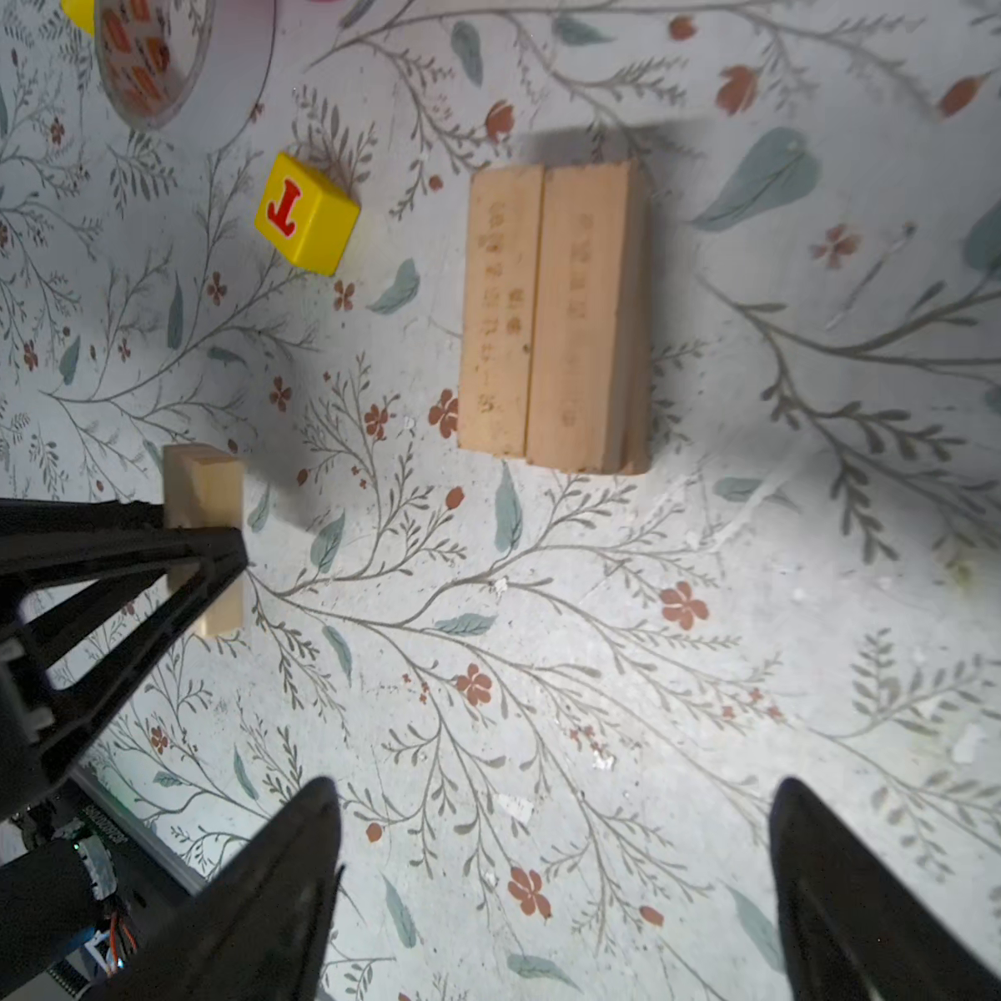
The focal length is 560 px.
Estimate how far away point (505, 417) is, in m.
0.164
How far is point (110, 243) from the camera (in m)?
0.303
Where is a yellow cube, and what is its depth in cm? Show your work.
Location: (306, 213)
Edges: (261, 198), (350, 234)
Size in pixels = √((350 − 261)² + (234 − 198)²) = 96 px
Real size ≈ 3.5 cm
Distance from the camera = focal length × real size ÷ size in pixels = 560 × 3.5 ÷ 96 = 20.4 cm
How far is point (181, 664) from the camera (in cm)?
30.6
